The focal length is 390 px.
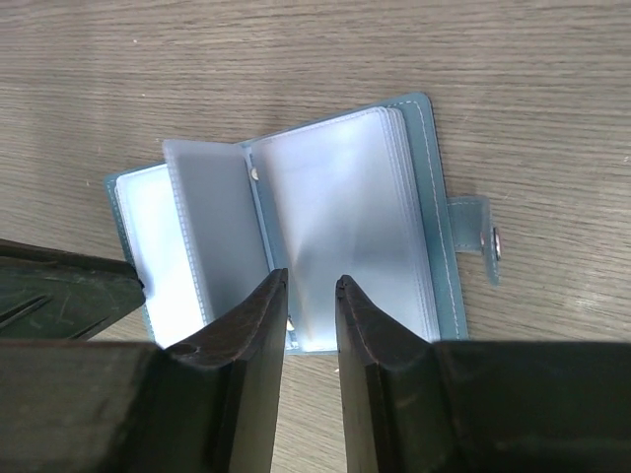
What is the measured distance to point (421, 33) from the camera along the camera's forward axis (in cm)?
14.1

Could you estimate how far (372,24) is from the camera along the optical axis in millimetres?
147

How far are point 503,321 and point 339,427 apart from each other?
0.095 meters

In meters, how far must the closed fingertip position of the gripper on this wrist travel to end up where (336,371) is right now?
0.059

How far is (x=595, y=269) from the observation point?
5.28 inches

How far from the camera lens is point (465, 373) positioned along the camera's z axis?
0.033 meters

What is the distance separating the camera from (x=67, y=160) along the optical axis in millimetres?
226

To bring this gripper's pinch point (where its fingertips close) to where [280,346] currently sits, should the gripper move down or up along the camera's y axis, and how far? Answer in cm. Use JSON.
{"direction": "down", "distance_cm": 1.7}

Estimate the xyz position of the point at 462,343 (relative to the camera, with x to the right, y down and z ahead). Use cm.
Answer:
(1.3, 1.0, 3.5)

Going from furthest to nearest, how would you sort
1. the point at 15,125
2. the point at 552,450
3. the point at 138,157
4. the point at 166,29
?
1. the point at 15,125
2. the point at 138,157
3. the point at 166,29
4. the point at 552,450

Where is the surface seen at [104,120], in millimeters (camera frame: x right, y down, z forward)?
(-116, -63, 209)

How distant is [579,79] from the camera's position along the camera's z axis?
125 mm

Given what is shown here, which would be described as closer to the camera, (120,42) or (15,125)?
(120,42)

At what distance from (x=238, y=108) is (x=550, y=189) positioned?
0.132 metres

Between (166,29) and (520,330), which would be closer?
(520,330)

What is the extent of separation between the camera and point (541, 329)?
0.474ft

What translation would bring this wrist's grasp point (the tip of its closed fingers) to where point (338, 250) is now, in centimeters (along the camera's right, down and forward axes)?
(1.1, -1.2, 0.2)

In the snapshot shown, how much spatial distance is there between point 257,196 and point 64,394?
13.9cm

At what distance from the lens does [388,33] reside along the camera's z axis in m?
0.145

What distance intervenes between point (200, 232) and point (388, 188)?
0.236ft

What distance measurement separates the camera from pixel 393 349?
7.7cm

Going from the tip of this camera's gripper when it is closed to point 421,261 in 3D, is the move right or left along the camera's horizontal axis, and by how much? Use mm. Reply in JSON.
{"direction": "right", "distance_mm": 43}

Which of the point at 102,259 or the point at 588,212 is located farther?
the point at 102,259

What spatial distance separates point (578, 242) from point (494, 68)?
6.8cm

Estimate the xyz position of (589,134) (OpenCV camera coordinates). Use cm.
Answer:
(9.1, -3.4, 12.7)

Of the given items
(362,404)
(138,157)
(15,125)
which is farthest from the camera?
(15,125)
